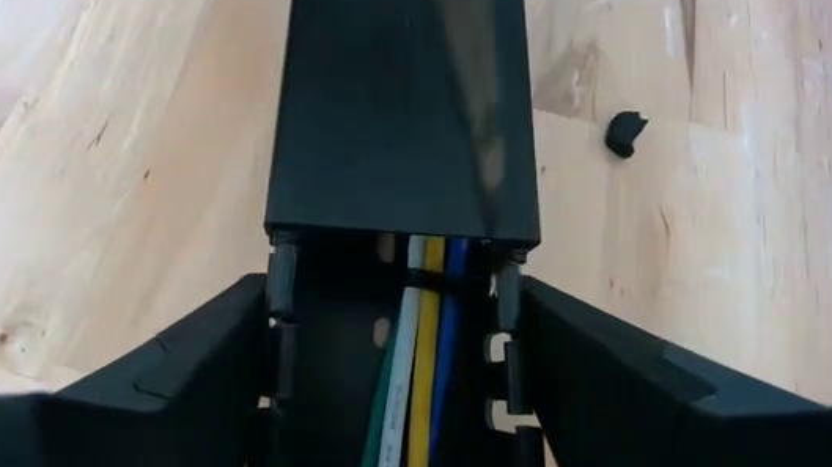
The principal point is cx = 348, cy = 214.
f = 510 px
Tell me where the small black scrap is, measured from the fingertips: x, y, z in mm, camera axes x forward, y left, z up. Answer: 42, -72, 44
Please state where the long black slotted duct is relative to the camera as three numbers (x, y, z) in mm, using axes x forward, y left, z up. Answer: 95, -10, 24
